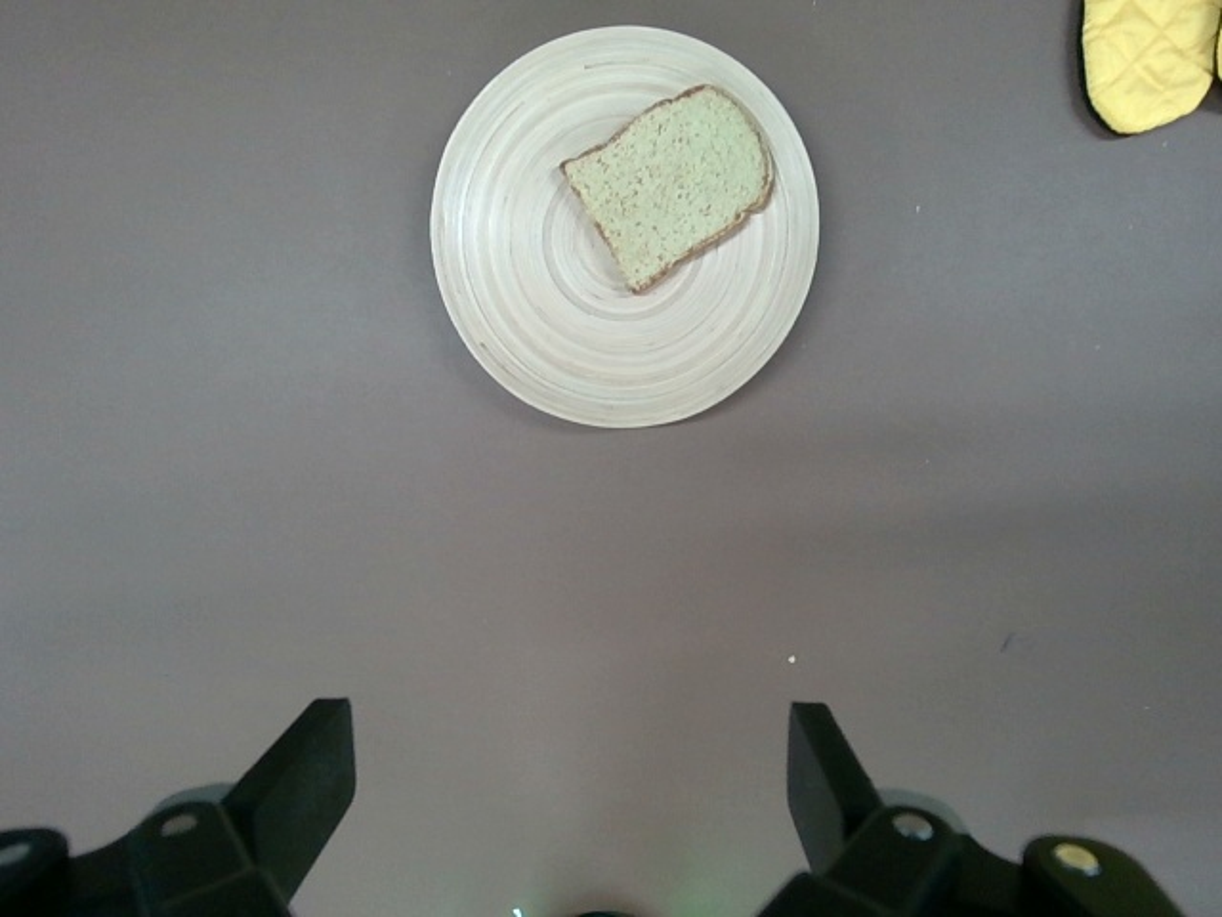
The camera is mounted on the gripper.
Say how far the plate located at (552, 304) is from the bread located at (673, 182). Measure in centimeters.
Approx. 13.5 cm.
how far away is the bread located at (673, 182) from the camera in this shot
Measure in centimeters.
Approx. 57.1 cm.
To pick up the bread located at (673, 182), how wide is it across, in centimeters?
Approx. 14.1 cm.
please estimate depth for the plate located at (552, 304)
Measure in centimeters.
Approx. 60.7 cm.
